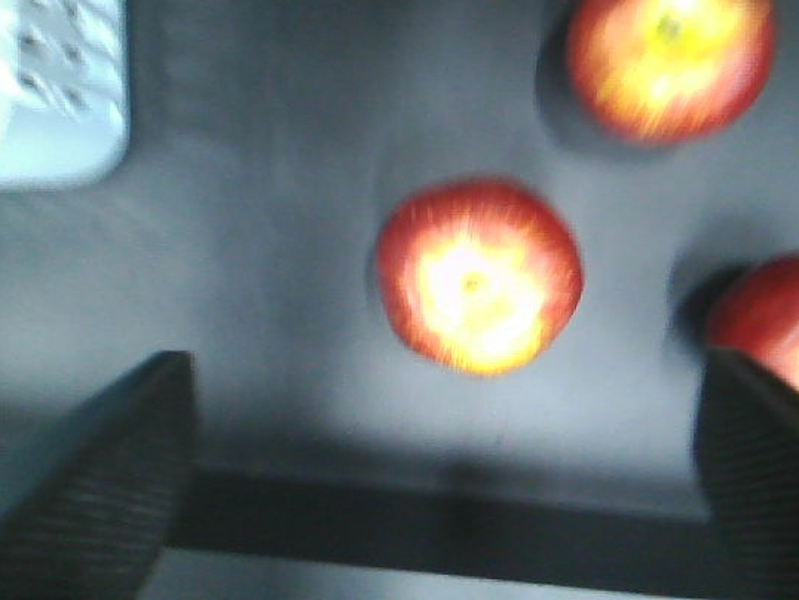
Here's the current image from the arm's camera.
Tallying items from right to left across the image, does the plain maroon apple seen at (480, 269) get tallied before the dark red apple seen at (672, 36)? no
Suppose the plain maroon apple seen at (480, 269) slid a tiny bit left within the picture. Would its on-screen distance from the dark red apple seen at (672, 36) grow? yes
